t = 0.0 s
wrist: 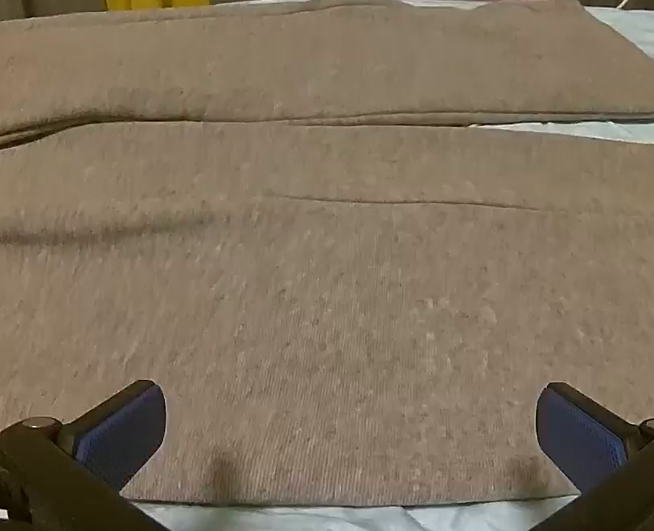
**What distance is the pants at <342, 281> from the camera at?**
Approx. 10.1 inches.

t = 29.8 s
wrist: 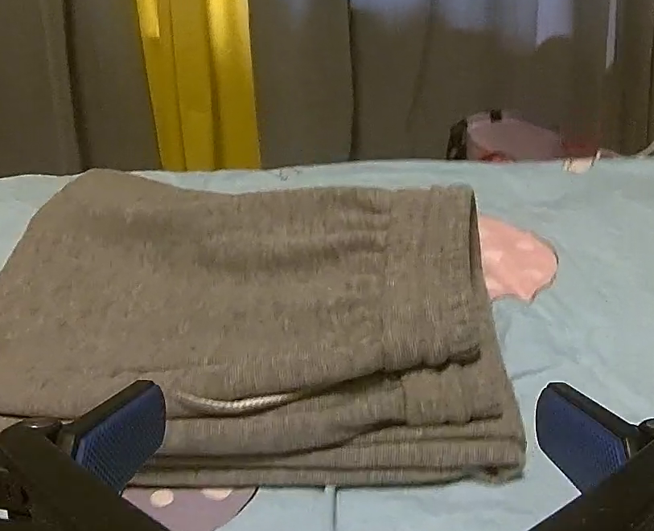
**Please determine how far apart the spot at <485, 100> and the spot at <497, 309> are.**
Approx. 39.4 inches.

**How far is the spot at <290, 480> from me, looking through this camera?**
Approx. 11.2 inches.

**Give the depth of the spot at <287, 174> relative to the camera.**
Approx. 24.5 inches.

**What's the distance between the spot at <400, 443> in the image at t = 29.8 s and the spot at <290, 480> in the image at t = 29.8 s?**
Approx. 2.3 inches.

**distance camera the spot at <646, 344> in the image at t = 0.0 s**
Approx. 9.1 inches.

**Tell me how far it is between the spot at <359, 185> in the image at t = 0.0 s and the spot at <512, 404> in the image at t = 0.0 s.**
Approx. 5.4 inches.

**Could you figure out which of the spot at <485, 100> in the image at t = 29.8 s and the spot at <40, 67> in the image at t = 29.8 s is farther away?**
The spot at <485, 100> in the image at t = 29.8 s.

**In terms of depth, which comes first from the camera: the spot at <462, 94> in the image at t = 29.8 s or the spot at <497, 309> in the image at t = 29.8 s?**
The spot at <497, 309> in the image at t = 29.8 s.

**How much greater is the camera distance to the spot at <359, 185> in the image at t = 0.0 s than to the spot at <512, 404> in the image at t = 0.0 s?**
Approx. 3.4 inches.

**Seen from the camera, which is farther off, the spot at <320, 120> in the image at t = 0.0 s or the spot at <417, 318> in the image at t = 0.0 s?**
The spot at <320, 120> in the image at t = 0.0 s.

